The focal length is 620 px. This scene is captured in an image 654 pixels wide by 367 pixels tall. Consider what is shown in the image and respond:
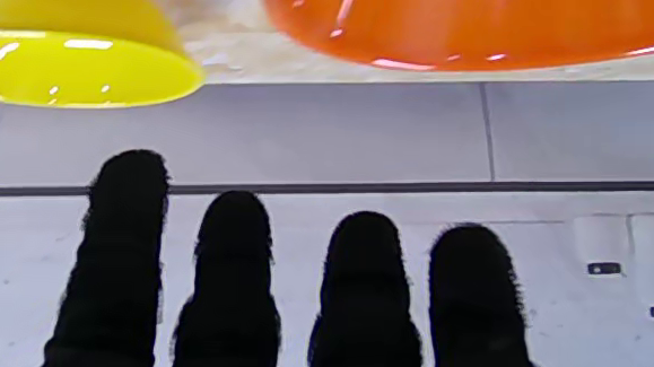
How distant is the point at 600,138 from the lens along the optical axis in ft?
1.995

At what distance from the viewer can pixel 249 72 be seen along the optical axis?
478 mm

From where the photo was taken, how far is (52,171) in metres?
0.527

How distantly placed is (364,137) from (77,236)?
27.4 centimetres

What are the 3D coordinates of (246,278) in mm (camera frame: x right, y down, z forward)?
(-18, 20, 132)

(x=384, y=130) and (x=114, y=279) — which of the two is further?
(x=384, y=130)

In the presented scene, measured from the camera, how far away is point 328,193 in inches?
22.32

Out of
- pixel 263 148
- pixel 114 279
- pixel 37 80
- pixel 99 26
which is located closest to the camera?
pixel 114 279

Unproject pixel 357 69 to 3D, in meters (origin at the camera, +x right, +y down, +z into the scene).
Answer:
(0.021, -0.088, 0.474)

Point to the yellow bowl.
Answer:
(62, 43)

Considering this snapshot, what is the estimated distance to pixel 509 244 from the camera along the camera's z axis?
1.931 feet

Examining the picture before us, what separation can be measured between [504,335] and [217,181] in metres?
0.451

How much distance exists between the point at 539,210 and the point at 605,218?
0.061 m

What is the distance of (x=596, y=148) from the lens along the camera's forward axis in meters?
0.607

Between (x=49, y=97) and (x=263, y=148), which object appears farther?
(x=263, y=148)

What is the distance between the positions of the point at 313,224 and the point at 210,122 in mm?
131

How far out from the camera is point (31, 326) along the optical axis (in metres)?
0.515

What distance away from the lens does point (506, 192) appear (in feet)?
1.946
